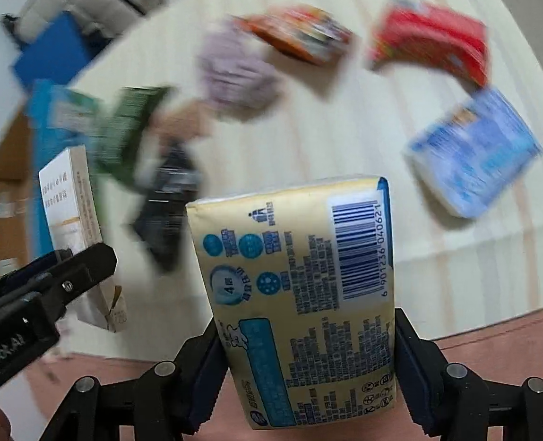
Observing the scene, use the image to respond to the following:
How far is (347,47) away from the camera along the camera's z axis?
0.180m

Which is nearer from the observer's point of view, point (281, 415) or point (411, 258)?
point (281, 415)

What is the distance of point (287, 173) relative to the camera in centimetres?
19.3

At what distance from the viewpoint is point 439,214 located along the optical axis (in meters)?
0.160

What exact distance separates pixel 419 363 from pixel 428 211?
4.62 inches

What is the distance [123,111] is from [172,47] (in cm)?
7.9

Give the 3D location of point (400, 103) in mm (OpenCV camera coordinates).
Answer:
(82, -79, 168)

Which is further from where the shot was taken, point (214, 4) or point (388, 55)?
point (214, 4)

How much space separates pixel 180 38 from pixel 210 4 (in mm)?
46

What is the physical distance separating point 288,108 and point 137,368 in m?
0.276

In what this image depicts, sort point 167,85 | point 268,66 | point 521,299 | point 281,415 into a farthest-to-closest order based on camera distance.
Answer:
point 167,85, point 268,66, point 521,299, point 281,415

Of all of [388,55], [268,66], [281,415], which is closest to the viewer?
[281,415]

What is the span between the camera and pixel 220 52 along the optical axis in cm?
21.6

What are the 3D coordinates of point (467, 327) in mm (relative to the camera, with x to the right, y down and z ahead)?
(128, 71, 150)

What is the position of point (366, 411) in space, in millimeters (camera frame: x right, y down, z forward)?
(33, 71, 87)

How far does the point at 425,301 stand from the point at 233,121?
0.605 ft

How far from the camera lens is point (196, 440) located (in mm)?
226

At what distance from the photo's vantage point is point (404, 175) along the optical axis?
16.8 cm

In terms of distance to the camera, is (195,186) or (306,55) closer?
(306,55)

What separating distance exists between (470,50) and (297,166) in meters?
0.152

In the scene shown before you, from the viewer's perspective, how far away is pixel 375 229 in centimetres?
8.0

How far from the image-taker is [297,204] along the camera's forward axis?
81mm

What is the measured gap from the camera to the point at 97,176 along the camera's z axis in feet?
0.869
